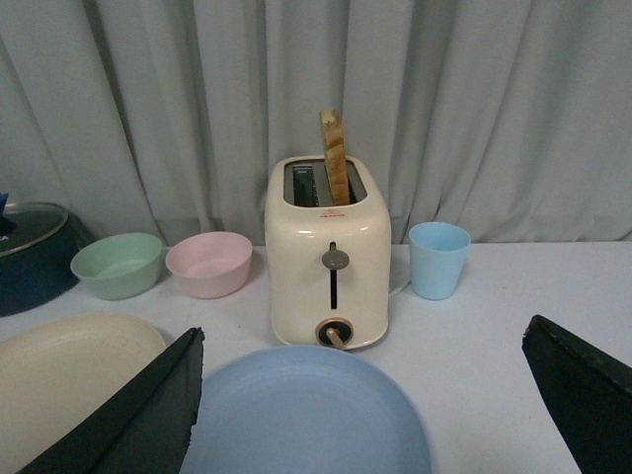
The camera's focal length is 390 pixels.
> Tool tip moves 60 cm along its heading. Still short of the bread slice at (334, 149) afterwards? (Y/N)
N.
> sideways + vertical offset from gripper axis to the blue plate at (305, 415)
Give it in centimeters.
The sideways and vertical offset from the gripper's axis to the blue plate at (305, 415) is 1.9 cm to the left and 25.1 cm down.
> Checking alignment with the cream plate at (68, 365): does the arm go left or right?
To reach the cream plate at (68, 365), the hand has to go left.
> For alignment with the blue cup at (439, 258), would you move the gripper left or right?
Relative to my fingers, the blue cup at (439, 258) is on my right.
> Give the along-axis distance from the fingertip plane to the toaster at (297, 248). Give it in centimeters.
The forward offset of the toaster at (297, 248) from the gripper's fingertips along the tool axis is 23.8 cm.
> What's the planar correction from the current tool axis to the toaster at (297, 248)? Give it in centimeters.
To line the gripper up with the toaster at (297, 248) in its own frame, it should move 2.6 cm to the left and 11.9 cm down.
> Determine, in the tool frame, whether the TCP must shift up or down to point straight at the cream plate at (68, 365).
For pointing at the cream plate at (68, 365), the required vertical shift in the gripper frame is down.
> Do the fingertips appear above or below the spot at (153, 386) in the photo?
In the photo, the fingertips are above the spot at (153, 386).
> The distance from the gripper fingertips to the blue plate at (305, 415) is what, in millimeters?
The blue plate at (305, 415) is located 297 mm from the end effector's fingertips.
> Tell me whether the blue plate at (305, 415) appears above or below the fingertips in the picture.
The blue plate at (305, 415) appears below the fingertips in the picture.
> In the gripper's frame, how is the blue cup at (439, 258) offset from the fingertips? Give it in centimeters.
In the end effector's frame, the offset from the fingertips to the blue cup at (439, 258) is 13.9 cm to the right, 18.4 cm down and 32.3 cm forward.
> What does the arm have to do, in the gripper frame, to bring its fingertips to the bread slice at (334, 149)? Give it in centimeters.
In the end effector's frame, the offset from the fingertips to the bread slice at (334, 149) is 0.9 cm to the right, 5.2 cm down and 32.7 cm forward.
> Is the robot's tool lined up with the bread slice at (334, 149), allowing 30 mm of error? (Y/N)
N.
